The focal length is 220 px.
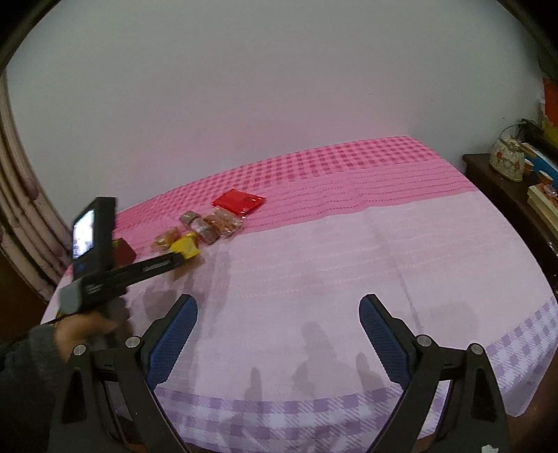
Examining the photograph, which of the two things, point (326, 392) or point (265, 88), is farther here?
point (265, 88)

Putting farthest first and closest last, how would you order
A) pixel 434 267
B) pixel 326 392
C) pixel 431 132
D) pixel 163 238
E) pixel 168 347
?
pixel 431 132 > pixel 163 238 > pixel 434 267 > pixel 326 392 > pixel 168 347

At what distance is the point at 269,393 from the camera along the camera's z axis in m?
0.160

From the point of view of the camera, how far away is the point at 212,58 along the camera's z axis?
36.4cm

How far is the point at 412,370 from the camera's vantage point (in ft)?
0.176

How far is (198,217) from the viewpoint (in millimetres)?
396

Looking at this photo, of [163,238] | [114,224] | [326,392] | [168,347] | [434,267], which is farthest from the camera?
[163,238]

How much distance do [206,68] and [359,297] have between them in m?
0.568

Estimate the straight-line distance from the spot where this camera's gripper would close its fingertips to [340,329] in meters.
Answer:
0.102

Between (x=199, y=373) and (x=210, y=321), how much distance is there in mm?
68

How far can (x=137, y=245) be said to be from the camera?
1.395ft

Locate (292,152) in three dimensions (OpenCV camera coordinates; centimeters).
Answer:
(3.9, -22.3, 53.7)

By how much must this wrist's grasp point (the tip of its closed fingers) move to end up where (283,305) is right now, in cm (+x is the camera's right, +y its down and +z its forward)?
(0.5, 3.9, 9.9)

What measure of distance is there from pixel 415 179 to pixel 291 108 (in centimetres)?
33.3

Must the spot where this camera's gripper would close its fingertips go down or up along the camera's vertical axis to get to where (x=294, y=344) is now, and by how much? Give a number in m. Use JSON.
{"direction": "down", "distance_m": 0.070}

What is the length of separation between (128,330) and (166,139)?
20.63 inches

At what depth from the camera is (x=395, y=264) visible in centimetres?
22.3

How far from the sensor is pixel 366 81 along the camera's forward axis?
1.291 feet

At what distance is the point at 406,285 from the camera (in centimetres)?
20.0

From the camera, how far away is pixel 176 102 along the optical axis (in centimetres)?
43.5

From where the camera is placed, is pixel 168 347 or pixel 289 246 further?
pixel 289 246

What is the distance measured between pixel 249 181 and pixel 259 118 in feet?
0.557

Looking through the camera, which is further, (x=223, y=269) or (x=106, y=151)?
(x=106, y=151)

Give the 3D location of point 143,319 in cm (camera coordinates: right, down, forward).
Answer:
(-20.3, 12.4, 26.1)

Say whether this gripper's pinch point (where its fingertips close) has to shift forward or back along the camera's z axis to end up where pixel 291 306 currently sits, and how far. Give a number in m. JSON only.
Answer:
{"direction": "forward", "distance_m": 0.096}

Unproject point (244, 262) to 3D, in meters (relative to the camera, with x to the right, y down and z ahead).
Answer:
(-0.046, 0.036, 0.293)

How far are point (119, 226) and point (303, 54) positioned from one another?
0.726 metres
